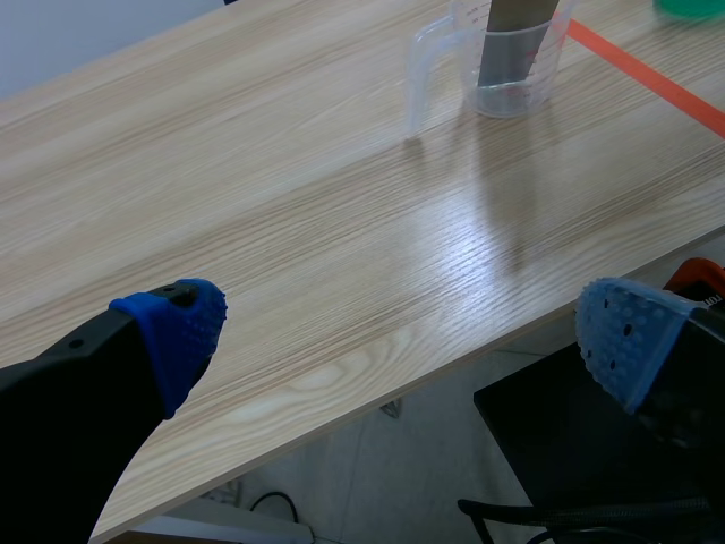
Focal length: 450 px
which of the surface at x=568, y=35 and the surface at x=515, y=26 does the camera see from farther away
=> The surface at x=568, y=35
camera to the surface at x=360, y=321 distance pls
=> Around 30.5 centimetres
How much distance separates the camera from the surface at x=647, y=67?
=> Around 38.2 centimetres
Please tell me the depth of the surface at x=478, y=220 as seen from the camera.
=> Around 33.1 centimetres
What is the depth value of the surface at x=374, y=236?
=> Around 34.2 centimetres
